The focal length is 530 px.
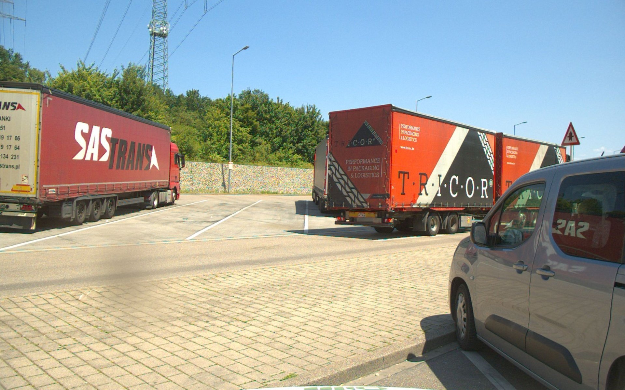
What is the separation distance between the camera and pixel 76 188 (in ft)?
55.8

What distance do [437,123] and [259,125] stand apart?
40020mm

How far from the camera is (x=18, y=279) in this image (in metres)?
8.24

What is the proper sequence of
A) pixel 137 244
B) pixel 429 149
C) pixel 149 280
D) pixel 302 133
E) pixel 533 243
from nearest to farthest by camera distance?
pixel 533 243 → pixel 149 280 → pixel 137 244 → pixel 429 149 → pixel 302 133

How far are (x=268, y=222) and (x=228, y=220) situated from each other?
1.64m

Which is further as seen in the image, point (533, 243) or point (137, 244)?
point (137, 244)

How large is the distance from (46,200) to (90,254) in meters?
4.32

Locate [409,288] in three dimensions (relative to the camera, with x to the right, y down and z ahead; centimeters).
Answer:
(134, 135, 766)

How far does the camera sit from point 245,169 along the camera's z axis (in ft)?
165

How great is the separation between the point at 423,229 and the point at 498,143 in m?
6.75

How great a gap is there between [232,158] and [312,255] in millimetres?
40927

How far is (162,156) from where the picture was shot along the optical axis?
26626 millimetres

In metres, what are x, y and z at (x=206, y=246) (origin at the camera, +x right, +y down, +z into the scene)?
(-2.91, 1.36, 13.69)

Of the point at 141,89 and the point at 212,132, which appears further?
the point at 212,132

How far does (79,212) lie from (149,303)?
12.7m

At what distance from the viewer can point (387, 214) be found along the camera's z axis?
1710cm

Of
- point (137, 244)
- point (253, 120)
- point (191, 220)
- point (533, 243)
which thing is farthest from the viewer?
point (253, 120)

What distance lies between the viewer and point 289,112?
5892cm

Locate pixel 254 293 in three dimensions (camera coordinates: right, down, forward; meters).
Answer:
(-0.83, 1.29, 6.96)

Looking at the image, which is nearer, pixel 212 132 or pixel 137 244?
pixel 137 244

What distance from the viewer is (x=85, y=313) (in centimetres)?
573

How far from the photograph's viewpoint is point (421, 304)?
670 cm

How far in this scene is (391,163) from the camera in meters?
16.4
